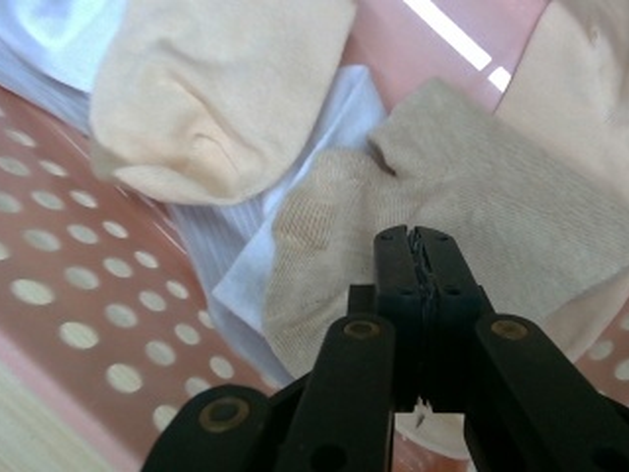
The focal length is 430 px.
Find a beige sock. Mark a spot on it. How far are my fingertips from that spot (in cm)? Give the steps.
Where the fingertips would meet: at (406, 260), depth: about 11.2 cm
Beige sock: at (215, 73), depth: about 14.1 cm
Ahead = object depth - fingertip depth = 14.1 - 11.2 = 2.9 cm
Right of the fingertips: about -6.1 cm
Down from the fingertips: about -6.0 cm
Straight-line distance = sqrt(ahead^2 + right^2 + down^2) = sqrt(2.9^2 + (-6.1)^2 + (-6.0)^2) = 9.0 cm
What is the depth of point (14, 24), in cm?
15.0
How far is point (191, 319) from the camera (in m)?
0.14
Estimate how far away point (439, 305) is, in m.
0.08
